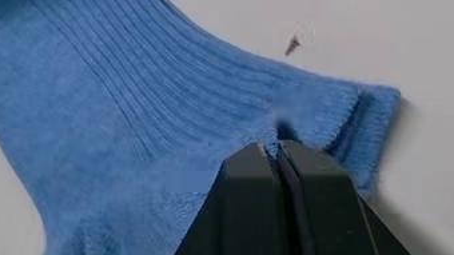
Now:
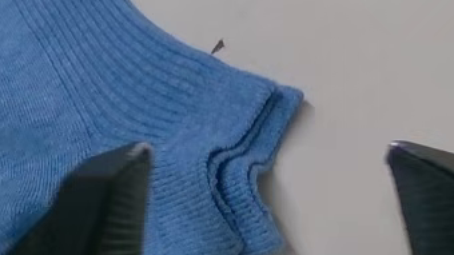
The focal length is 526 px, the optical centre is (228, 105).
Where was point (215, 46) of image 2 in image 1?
[289, 46]
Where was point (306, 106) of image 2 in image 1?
[406, 106]
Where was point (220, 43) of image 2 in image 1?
[295, 41]
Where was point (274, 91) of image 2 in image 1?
[362, 94]
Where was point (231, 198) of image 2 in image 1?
hidden
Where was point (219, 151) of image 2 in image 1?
hidden
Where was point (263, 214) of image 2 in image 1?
hidden
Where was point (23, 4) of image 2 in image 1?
[76, 38]
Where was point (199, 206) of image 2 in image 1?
hidden
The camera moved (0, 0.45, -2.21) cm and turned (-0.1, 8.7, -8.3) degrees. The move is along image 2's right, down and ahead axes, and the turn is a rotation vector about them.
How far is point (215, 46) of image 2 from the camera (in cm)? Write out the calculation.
In image 1: (289, 46)
Lens distortion: small
With the camera's turn undone = (289, 46) rotated by (0.1, -8.7, 8.3) degrees = (217, 49)
Disparity in y = 49 − 46 = 3 px, too small to triangulate
Estimated depth ≈ 18.2 cm
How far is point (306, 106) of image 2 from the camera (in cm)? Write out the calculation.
In image 1: (406, 106)
Lens distortion: small
With the camera's turn undone = (406, 106) rotated by (0.1, -8.7, 8.3) degrees = (319, 124)
Disparity in y = 124 − 106 = 18 px
Pixels from centre = 124 − 105 = 19 px
Depth = (focal length × move down − pixels from centre × move ahead) / disparity = (526 × 0.45 − 19 × (-2.21)) / 18 = (236.7 − (-41.99)) / 18 = 278.69 / 18 = 15.5 cm
